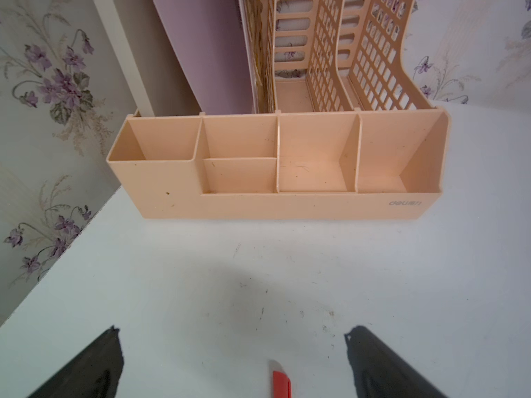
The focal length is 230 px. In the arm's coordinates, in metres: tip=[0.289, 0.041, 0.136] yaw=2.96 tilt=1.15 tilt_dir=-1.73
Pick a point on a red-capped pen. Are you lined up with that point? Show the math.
Red-capped pen: pixel (281, 394)
Spot straight below the gripper: (243, 374)
Error right in the image: about 0.029 m
Error up in the image: about -0.013 m
Image right, in the arm's axes = (cos(yaw), sin(yaw)) = (cos(2.96), sin(2.96)) = (-0.984, 0.181)
Image up, in the arm's axes = (-sin(yaw), cos(yaw)) = (-0.181, -0.984)
Move = error right * image right + error up * image up = 0.029 * (-0.984, 0.181) + (-0.013) * (-0.181, -0.984) = (-0.026, 0.018) m
Target = tip + move = (0.289, 0.041) + (-0.026, 0.018) = (0.263, 0.059) m
Distance to move = sqrt((-0.026)^2 + 0.018^2) = 0.032 m
Lined up (within 0.02 m)? 0.032 >= 0.02, so no
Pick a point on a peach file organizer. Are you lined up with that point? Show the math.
Peach file organizer: pixel (268, 173)
Spot straight below the gripper: (243, 374)
Error right in the image: about 0.031 m
Error up in the image: about 0.168 m
Image right, in the arm's axes = (cos(yaw), sin(yaw)) = (cos(2.96), sin(2.96)) = (-0.984, 0.181)
Image up, in the arm's axes = (-sin(yaw), cos(yaw)) = (-0.181, -0.984)
Move = error right * image right + error up * image up = 0.031 * (-0.984, 0.181) + 0.168 * (-0.181, -0.984) = (-0.061, -0.160) m
Target = tip + move = (0.289, 0.041) + (-0.061, -0.160) = (0.228, -0.119) m
Distance to move = sqrt((-0.061)^2 + (-0.160)^2) = 0.171 m
Lined up (within 0.02 m)? 0.171 >= 0.02, so no
